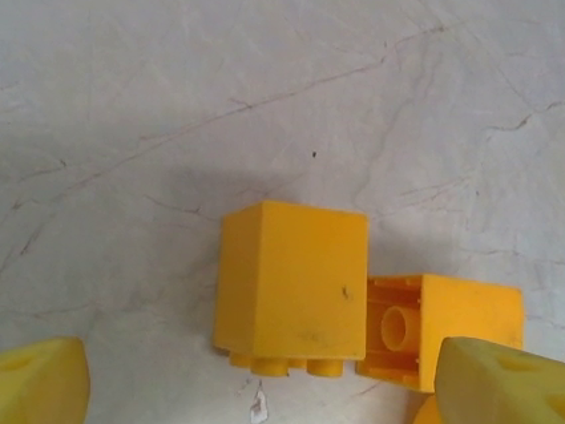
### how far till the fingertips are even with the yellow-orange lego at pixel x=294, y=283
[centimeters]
Approx. 3.7 centimetres

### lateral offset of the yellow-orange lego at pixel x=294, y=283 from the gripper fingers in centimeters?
Right: 0.8 centimetres

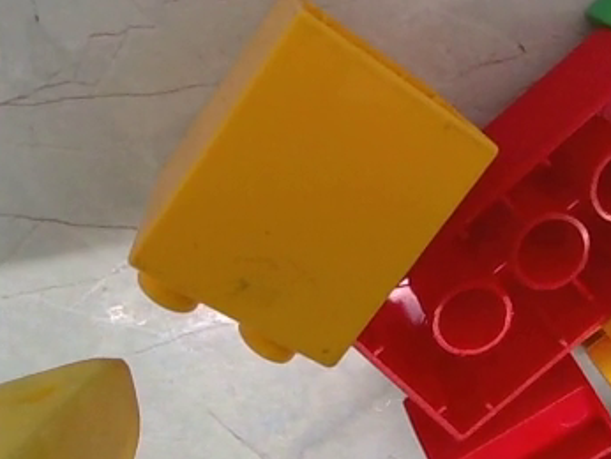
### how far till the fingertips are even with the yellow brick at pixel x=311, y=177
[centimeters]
Approx. 0.7 centimetres

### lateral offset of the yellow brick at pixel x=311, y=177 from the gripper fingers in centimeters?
Left: 1.0 centimetres

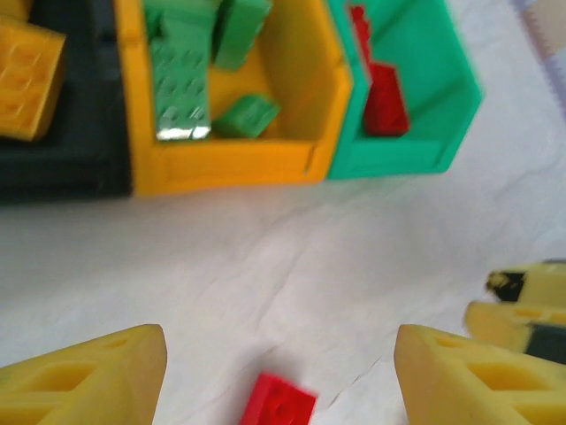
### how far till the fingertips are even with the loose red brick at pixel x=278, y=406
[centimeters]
Approx. 5.6 centimetres

